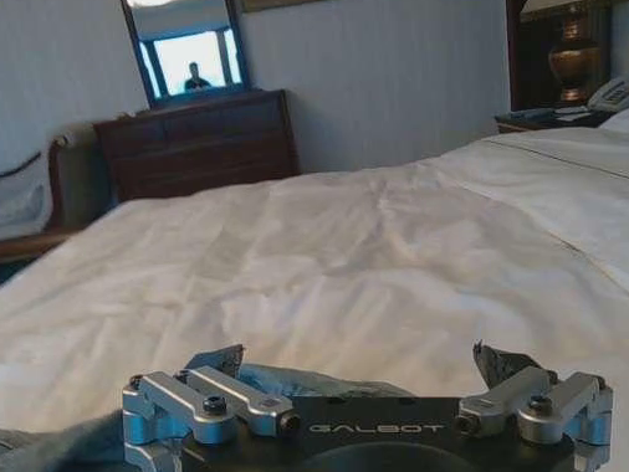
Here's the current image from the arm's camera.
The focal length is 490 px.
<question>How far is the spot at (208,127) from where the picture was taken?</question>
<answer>Depth: 2949 mm.</answer>
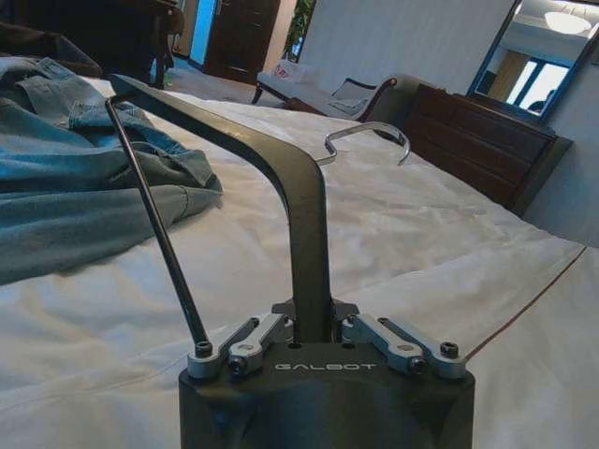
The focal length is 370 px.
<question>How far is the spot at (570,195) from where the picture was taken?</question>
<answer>Depth: 2796 mm.</answer>
